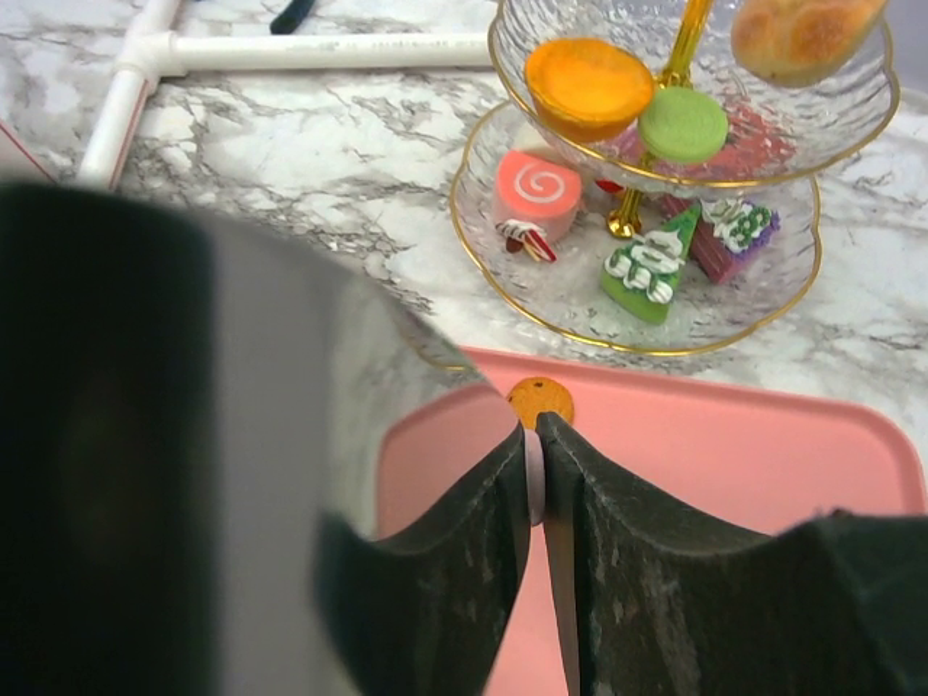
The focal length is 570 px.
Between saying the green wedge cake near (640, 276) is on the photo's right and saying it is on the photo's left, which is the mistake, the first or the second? The second
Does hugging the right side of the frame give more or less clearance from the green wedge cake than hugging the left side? Less
